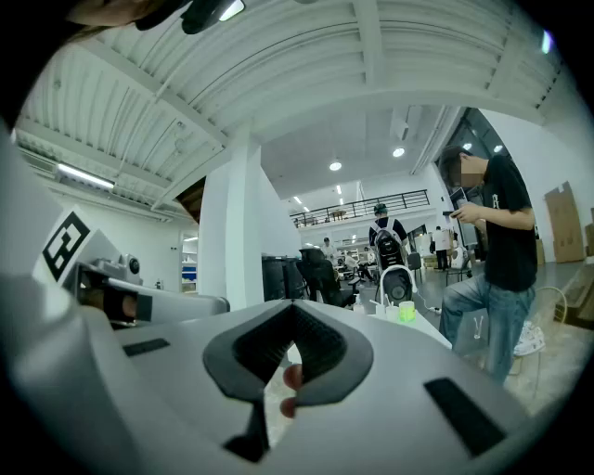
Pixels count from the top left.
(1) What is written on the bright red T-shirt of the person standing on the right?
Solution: The T-shirt is black, not red.
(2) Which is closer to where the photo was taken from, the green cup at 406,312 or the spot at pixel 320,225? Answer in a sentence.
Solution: From the camera's viewpoint, the closer of the green cup at 406,312 and the spot at pixel 320,225 is the green cup at 406,312.
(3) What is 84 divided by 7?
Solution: 84 divided by 7 is 12.
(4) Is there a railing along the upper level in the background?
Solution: Yes, a dark railing runs along the upper level.
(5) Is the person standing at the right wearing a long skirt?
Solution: No, they're wearing jeans.
